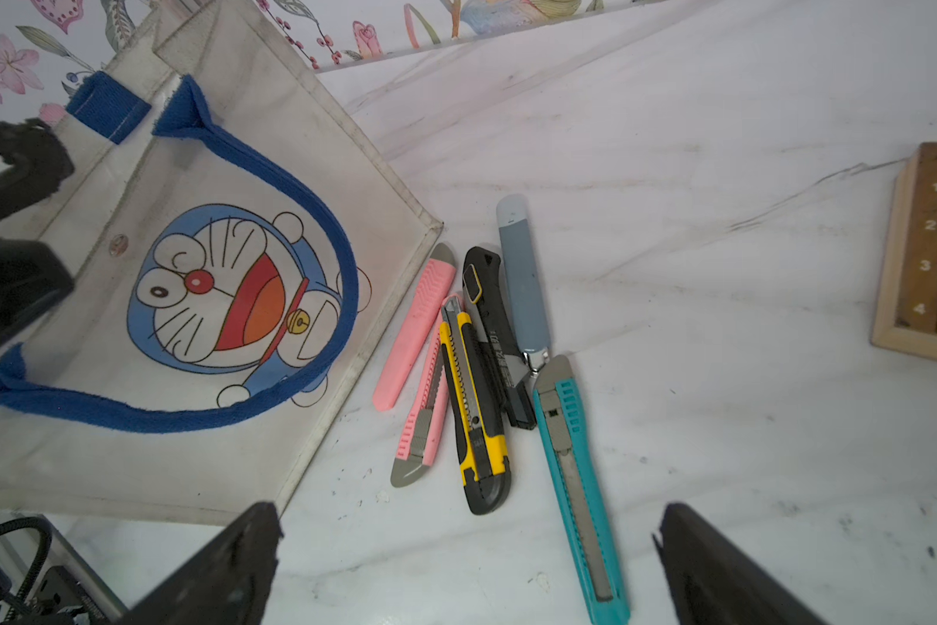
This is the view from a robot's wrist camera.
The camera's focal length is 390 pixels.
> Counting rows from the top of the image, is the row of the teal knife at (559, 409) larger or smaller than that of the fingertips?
The row number is smaller for the teal knife at (559, 409).
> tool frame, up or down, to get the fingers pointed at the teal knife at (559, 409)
Move down.
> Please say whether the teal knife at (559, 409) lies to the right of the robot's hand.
Yes.
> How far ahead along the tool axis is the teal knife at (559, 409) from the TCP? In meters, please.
The teal knife at (559, 409) is 0.162 m ahead.
